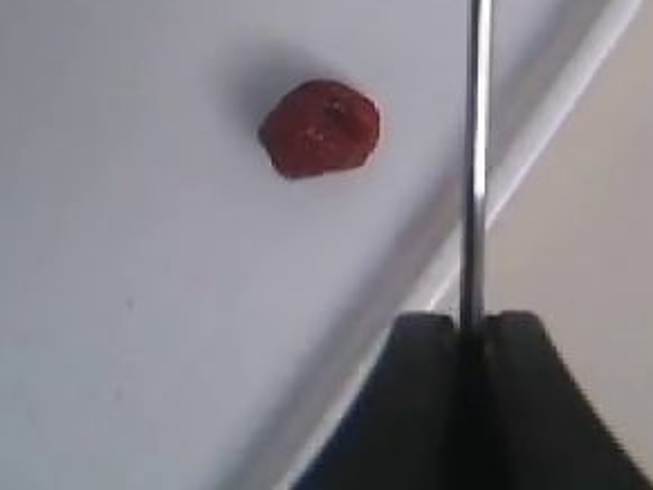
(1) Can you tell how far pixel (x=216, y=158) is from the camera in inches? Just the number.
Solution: 11
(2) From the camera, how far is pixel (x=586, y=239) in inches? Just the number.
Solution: 10
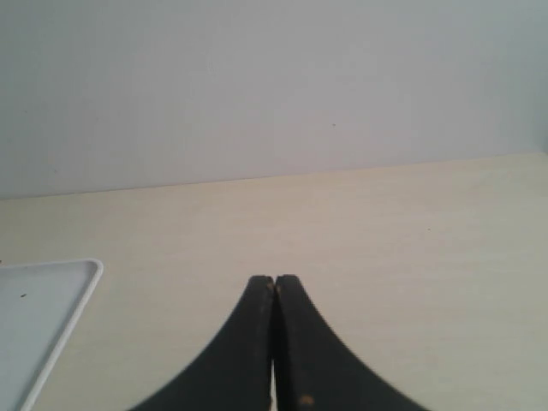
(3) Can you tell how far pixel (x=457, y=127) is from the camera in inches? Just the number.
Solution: 26
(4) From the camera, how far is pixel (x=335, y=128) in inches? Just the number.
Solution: 25
